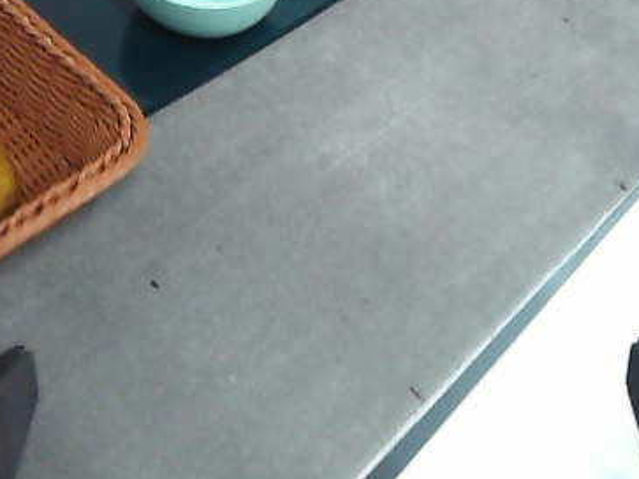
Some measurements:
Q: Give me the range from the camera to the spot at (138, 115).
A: 0.435 meters
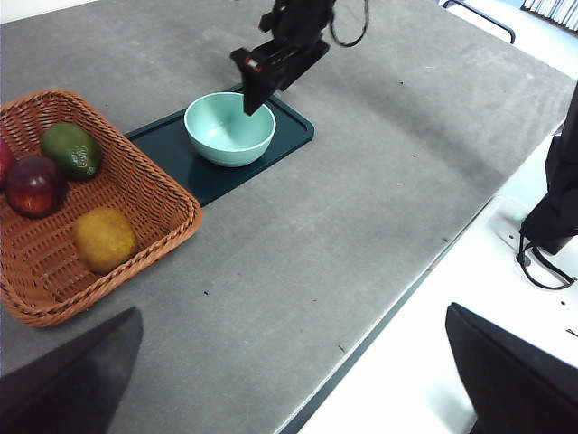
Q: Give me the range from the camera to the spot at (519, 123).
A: 0.748 meters
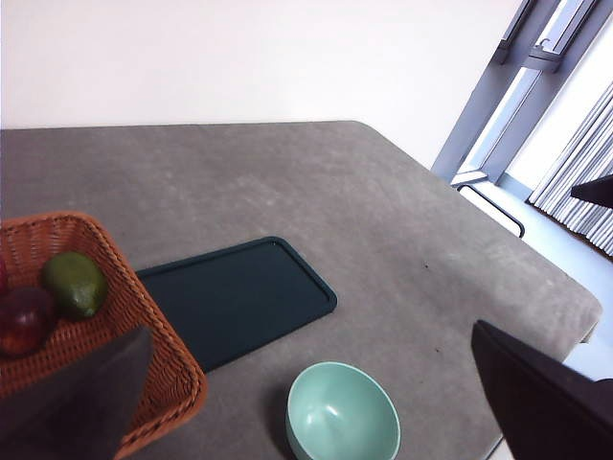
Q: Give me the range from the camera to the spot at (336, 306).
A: 0.636 meters
